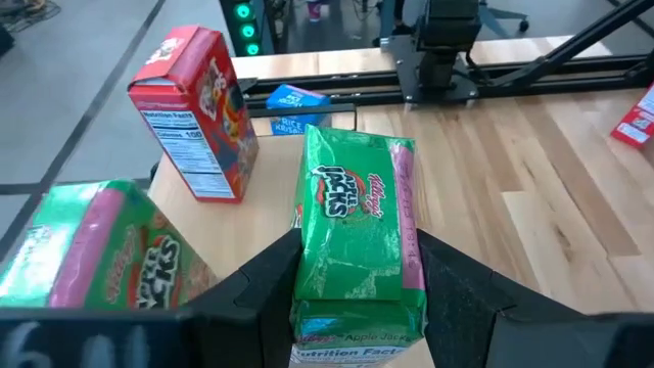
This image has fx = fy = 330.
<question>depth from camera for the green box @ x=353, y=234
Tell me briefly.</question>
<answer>The camera is separated from the green box @ x=353, y=234 by 0.093 m.</answer>
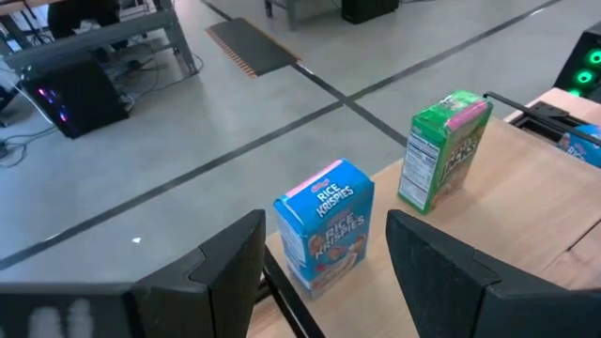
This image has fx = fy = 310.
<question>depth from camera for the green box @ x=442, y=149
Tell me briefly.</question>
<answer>The camera is separated from the green box @ x=442, y=149 by 0.279 m.</answer>
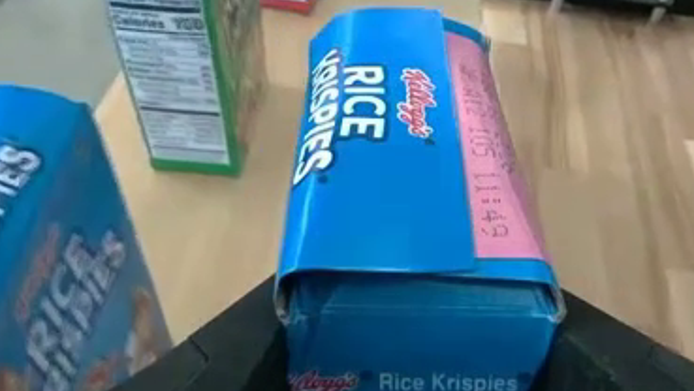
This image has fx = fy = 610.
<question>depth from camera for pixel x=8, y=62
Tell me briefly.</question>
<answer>The camera is separated from pixel x=8, y=62 by 1.928 m.</answer>
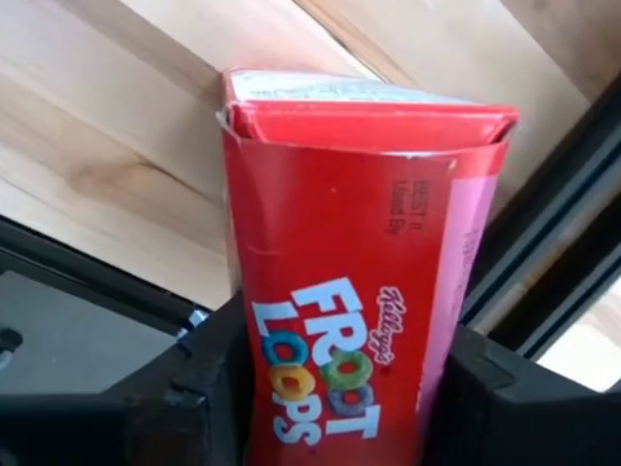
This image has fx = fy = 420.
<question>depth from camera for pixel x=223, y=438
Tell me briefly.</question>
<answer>The camera is separated from pixel x=223, y=438 by 0.069 m.</answer>
